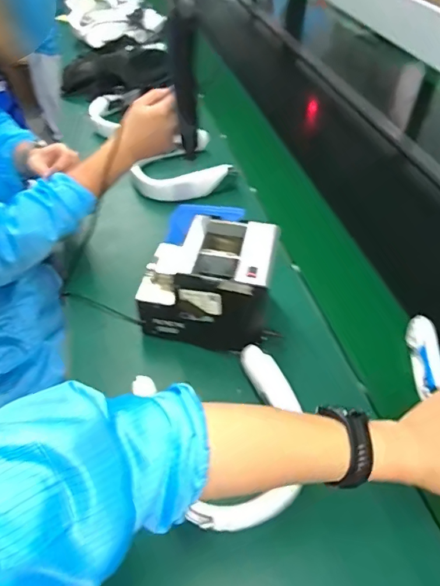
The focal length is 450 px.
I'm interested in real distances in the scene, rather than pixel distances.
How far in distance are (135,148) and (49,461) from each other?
0.559 m

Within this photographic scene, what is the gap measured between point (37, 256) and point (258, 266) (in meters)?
0.350

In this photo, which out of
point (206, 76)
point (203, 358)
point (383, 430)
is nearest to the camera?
point (383, 430)

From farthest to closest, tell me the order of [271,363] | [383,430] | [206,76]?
1. [206,76]
2. [271,363]
3. [383,430]

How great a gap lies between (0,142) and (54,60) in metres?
1.686

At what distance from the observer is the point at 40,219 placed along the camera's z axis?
2.237 ft

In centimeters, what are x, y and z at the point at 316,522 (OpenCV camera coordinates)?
(17.5, 41.6, 83.3)

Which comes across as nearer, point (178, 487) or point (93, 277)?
point (178, 487)

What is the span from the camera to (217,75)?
1.213 m

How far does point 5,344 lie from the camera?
84.0 cm

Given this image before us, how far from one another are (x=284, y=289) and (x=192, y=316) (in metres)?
0.270

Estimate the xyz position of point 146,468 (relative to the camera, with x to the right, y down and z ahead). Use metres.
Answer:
(-0.053, 0.127, 0.330)

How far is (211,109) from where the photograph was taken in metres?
1.237

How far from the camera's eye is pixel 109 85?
122.1cm

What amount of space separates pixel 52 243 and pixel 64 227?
0.032 meters

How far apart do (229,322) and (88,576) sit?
0.390m

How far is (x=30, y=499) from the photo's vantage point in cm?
26.7

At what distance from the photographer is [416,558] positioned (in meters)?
0.721

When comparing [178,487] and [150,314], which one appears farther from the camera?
[150,314]

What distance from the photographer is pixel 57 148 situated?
2.446 feet

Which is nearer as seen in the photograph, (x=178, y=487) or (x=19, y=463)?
(x=19, y=463)

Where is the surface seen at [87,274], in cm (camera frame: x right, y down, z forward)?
(-22.5, -3.3, 75.8)

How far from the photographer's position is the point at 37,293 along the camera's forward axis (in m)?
0.877
